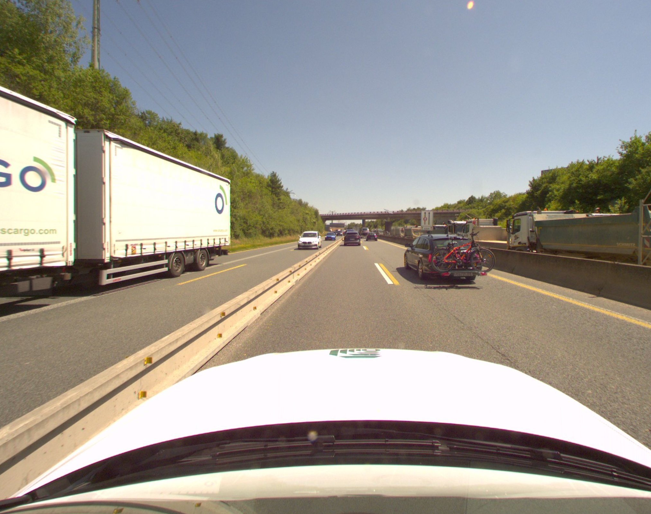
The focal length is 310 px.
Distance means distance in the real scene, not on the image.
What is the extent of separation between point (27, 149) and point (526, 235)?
17.9 m

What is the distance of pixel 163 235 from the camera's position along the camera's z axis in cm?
1033

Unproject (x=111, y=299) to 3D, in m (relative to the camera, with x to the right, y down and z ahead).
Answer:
(-4.85, 0.93, 7.69)

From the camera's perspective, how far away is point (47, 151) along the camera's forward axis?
6.45 metres

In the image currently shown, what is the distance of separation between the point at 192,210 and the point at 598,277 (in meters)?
12.8

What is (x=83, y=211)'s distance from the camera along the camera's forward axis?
7.34m

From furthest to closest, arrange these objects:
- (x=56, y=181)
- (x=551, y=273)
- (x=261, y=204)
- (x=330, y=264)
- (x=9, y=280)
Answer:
(x=261, y=204) → (x=330, y=264) → (x=551, y=273) → (x=56, y=181) → (x=9, y=280)

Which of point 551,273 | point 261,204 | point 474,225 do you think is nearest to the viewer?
point 551,273

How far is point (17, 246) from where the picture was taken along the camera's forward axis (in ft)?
19.9

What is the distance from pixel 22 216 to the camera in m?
6.09

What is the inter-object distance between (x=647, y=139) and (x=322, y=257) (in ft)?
148

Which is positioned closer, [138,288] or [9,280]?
[9,280]

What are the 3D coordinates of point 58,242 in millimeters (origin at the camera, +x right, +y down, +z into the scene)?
(-5430, -327, 6867)

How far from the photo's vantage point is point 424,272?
9.20 metres

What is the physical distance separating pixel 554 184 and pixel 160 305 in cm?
6479

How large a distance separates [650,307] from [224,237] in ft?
47.6

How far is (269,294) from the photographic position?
7.01m

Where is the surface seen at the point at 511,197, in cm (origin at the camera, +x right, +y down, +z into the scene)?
(4620, -1459, 7303)

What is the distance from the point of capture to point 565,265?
841 centimetres

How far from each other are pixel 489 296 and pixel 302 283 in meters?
5.05

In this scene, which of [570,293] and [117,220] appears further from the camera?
[117,220]

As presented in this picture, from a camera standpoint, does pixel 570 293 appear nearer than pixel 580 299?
No

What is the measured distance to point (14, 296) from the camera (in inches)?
245
